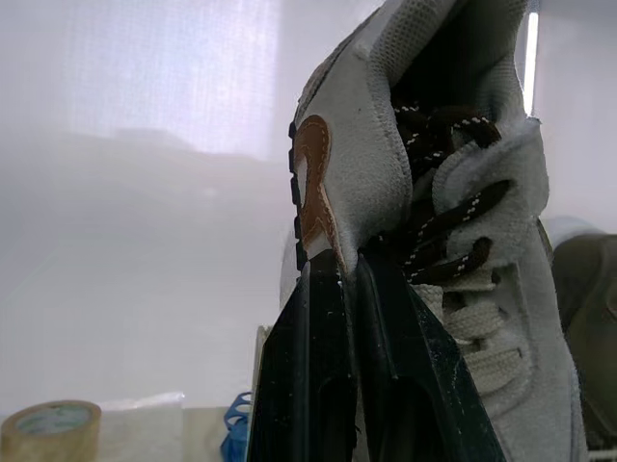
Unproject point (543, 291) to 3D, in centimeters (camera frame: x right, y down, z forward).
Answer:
(6.0, 1.6, 9.7)

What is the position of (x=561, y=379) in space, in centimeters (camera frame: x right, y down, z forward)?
(6.5, 3.9, 9.7)

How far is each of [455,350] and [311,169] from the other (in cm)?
5.7

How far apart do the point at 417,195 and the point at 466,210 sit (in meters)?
0.012

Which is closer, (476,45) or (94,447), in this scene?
(476,45)

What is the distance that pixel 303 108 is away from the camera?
109 millimetres

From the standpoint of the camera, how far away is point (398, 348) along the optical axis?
2.51 inches

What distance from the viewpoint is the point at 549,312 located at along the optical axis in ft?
0.323

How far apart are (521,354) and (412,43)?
0.081 metres

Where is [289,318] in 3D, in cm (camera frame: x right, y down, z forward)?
(-0.4, 1.6, 7.0)

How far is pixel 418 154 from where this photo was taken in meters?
0.094

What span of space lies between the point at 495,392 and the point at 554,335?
24mm

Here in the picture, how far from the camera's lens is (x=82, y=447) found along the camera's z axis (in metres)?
0.412

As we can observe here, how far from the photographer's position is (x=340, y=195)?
9.2 cm

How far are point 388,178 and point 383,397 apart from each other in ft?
0.153

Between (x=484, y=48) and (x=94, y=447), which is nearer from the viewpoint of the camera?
(x=484, y=48)

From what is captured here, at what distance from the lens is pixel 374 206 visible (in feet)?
0.290

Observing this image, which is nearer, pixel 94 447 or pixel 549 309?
pixel 549 309

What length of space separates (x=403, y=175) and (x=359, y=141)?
0.044 ft

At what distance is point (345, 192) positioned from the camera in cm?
9.1

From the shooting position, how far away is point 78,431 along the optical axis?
427 mm
